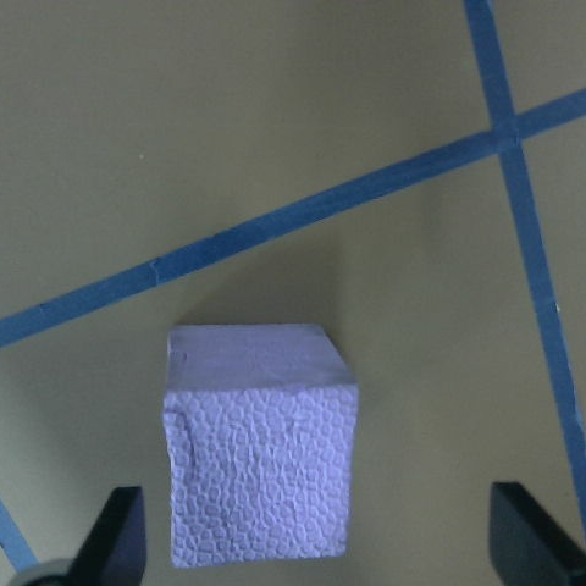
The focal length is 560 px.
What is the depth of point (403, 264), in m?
0.22
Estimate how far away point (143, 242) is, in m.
0.21
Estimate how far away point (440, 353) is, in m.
0.23
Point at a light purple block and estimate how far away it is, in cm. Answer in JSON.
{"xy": [259, 446], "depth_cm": 16.3}
